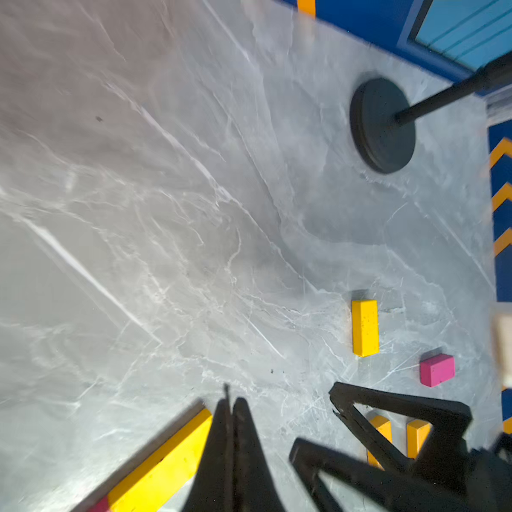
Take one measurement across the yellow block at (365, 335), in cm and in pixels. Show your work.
True size ≈ 6.0 cm
Edges: (364, 301), (366, 356)
Size in pixels = sqrt((366 - 364)^2 + (356 - 301)^2) = 55 px
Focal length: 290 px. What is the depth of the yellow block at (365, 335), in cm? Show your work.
Depth = focal length * true size / size in pixels = 290 * 6.0 / 55 = 31.6 cm
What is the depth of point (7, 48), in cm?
19.8
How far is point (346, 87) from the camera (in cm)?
35.7
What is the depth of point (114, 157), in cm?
22.7
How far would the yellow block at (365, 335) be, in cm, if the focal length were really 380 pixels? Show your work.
Depth = focal length * true size / size in pixels = 380 * 6.0 / 55 = 41.5 cm
